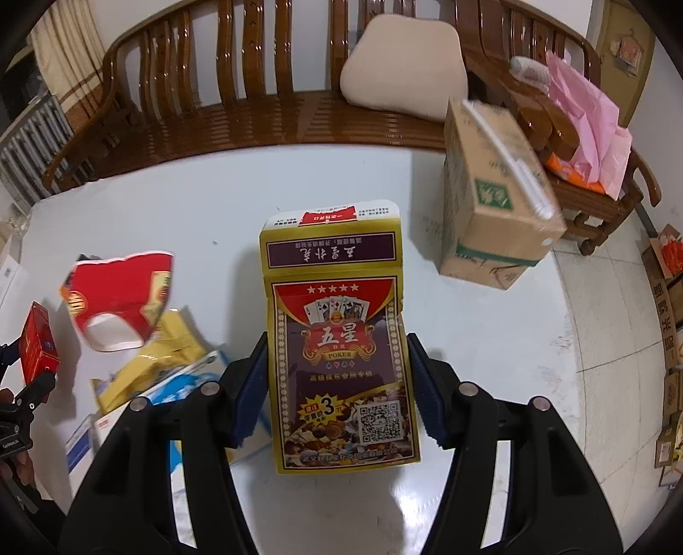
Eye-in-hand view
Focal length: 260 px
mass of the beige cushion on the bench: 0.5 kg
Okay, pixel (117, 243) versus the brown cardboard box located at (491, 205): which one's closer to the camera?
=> the brown cardboard box located at (491, 205)
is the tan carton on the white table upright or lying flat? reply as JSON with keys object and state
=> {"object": "tan carton", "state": "upright"}
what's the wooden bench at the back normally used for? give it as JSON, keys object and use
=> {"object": "wooden bench", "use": "sitting"}
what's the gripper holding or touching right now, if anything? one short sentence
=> The gripper is holding a flattened poker card box between its two black fingers.
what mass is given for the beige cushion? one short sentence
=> The beige cushion's mass is given as 0.5 kg.
